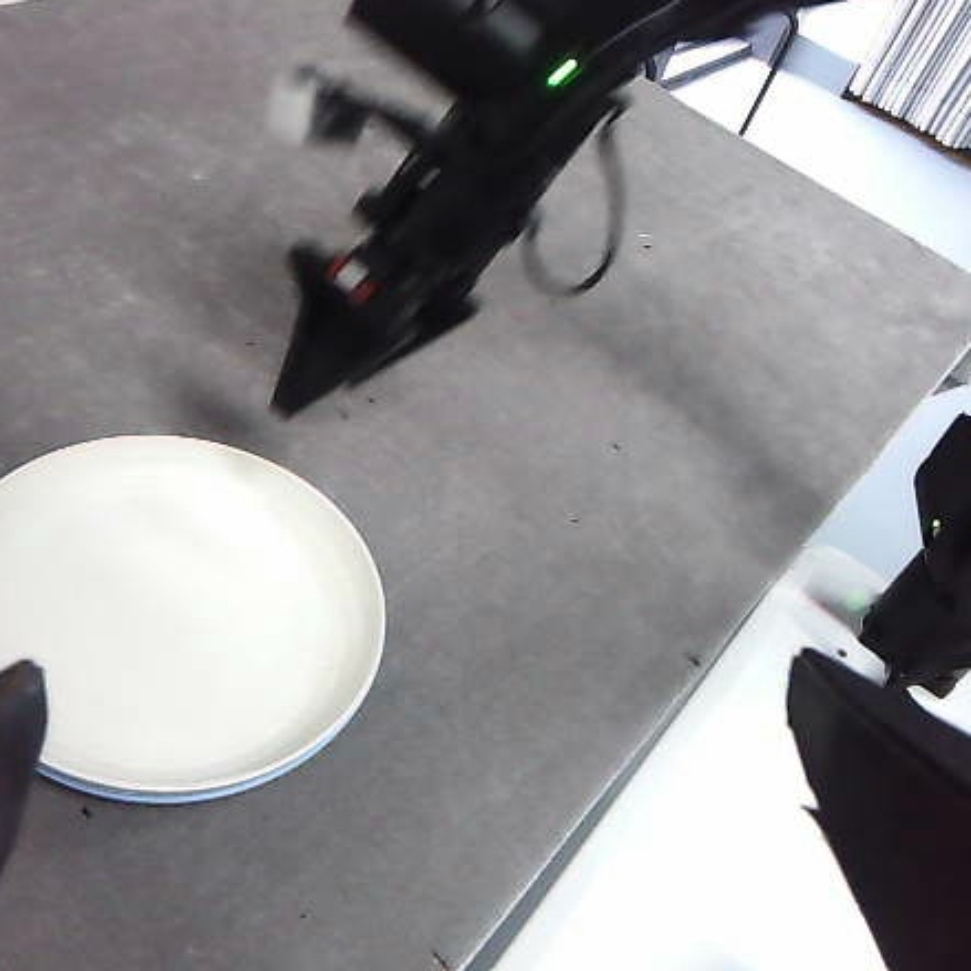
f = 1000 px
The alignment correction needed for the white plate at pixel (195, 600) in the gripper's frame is 114 millimeters to the left and 180 millimeters down.
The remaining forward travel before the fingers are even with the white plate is 338 millimeters.
